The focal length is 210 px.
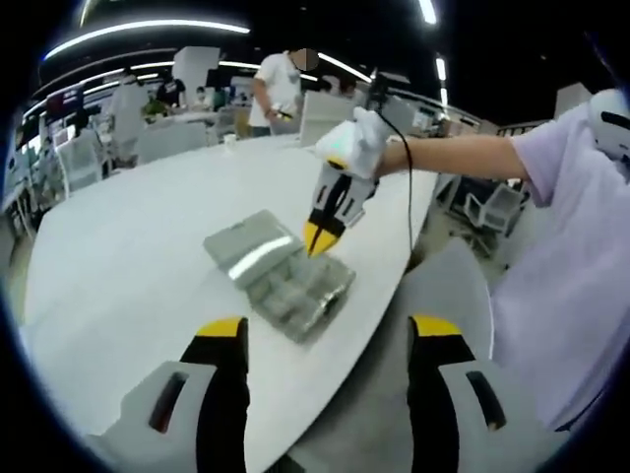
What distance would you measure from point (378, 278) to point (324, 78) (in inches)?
218.44

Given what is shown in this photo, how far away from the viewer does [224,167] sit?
31.95 inches

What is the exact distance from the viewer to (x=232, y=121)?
105.00 inches

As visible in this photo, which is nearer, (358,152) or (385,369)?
(358,152)

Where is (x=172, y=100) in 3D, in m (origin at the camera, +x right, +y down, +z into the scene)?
(-2.672, -2.286, 2.436)

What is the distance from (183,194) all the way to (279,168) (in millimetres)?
428

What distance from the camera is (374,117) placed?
0.643ft

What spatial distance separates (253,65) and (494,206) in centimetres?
548.1

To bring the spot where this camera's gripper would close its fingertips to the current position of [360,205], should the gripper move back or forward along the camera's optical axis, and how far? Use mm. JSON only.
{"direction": "forward", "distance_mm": 143}

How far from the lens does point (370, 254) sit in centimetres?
49.7

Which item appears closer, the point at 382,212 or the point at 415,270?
the point at 415,270

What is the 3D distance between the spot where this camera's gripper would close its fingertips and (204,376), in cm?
8.4

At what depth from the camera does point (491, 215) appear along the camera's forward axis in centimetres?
170.2

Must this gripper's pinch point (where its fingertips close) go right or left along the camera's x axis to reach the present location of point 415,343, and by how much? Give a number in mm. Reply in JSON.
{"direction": "right", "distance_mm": 44}

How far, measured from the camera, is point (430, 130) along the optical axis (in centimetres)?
432.0

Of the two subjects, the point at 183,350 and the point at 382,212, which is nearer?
the point at 183,350

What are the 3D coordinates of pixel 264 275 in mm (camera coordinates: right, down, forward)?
(-98, 76, 331)

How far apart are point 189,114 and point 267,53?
2999 mm

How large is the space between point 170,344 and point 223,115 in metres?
3.115

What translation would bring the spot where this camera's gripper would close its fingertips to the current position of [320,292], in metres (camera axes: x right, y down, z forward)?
(-0.003, 0.050, 0.201)

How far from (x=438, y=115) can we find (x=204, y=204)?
6034 millimetres

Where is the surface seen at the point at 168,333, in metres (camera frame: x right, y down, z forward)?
(-0.247, 0.166, 0.234)

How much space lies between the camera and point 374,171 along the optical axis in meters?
0.242

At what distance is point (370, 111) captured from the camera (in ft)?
0.656

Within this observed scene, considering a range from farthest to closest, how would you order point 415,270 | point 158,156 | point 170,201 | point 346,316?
point 158,156, point 170,201, point 415,270, point 346,316

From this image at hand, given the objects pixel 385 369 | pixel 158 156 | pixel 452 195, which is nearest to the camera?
pixel 385 369

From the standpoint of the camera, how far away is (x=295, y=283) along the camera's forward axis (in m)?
0.334
